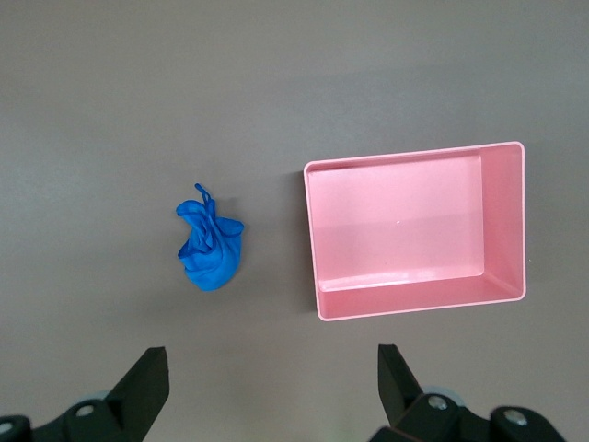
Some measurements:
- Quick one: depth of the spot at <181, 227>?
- around 61.8 cm
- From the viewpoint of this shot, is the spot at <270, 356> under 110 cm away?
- yes
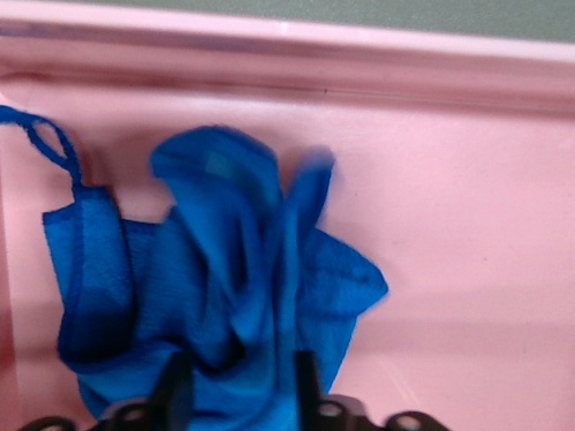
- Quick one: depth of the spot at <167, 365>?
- around 14.8 cm
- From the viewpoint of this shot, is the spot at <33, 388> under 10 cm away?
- no
